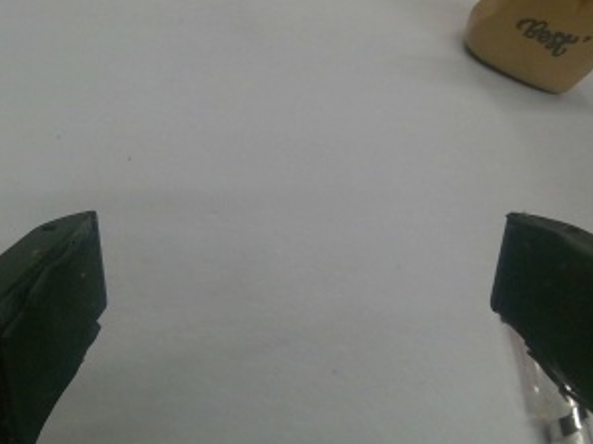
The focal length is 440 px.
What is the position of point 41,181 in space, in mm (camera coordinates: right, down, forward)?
(-89, -14, 143)

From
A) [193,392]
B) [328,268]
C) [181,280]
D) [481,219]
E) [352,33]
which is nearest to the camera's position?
[193,392]

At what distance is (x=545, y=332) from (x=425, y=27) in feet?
0.946

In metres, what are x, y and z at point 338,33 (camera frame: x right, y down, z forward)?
(0.026, -0.119, 0.277)

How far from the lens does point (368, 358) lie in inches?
5.56

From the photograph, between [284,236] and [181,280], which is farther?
[284,236]

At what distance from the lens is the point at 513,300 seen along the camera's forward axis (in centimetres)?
9.3

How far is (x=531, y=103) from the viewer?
0.290 meters

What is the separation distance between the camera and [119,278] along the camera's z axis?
0.131 metres

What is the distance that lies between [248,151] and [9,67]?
0.108m

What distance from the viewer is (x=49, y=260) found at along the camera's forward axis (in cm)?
6.9

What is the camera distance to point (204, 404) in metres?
0.116

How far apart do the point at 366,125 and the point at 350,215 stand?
6.4cm

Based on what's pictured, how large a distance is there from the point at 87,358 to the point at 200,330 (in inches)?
1.28

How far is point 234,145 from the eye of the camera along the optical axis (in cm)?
18.4

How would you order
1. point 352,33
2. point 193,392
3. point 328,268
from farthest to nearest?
point 352,33 → point 328,268 → point 193,392

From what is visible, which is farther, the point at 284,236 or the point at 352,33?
the point at 352,33

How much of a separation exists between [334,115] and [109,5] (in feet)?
0.443

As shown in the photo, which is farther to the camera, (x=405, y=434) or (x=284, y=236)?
(x=284, y=236)

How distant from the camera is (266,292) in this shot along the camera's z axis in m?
0.144

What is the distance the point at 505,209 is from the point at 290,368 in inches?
5.35

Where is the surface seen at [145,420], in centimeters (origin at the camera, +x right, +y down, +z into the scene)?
(-3.9, 5.2, 11.0)

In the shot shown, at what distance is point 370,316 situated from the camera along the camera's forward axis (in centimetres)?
15.1
